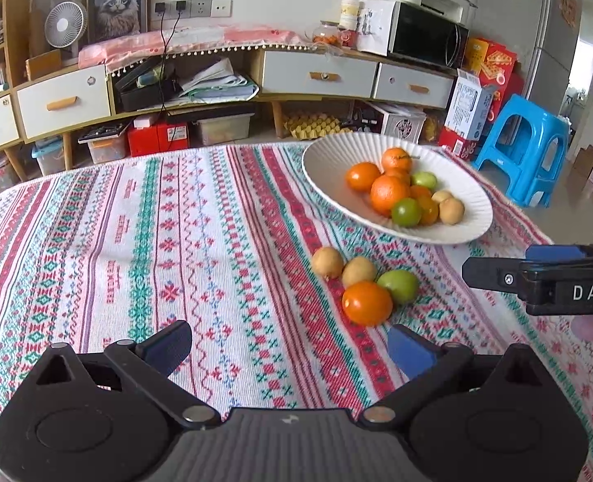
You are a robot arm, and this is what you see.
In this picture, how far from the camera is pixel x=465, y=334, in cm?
I'd estimate 20.9 centimeters.
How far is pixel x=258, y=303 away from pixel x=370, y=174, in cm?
approx 18.1 centimeters
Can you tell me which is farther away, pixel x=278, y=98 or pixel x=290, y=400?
That would be pixel x=278, y=98.
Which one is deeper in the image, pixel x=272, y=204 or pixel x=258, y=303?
That would be pixel x=272, y=204.
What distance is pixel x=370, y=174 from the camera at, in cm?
It's 30.6 centimeters away.
